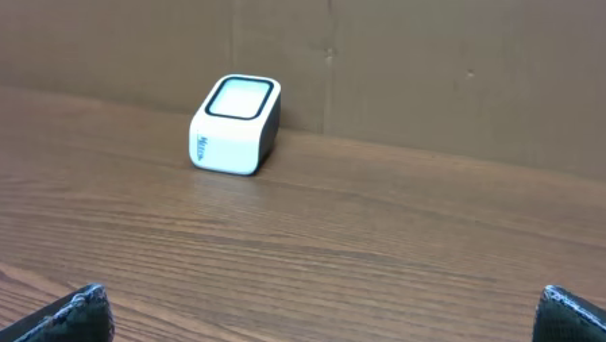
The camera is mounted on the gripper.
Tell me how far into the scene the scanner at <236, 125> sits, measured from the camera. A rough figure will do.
52 cm
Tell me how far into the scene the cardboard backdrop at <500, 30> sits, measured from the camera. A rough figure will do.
53 cm
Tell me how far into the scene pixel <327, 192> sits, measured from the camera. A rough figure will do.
51 cm
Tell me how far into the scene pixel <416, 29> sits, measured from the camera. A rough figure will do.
56 cm
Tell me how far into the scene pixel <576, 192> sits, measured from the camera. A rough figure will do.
53 cm
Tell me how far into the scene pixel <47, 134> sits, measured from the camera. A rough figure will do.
63 cm
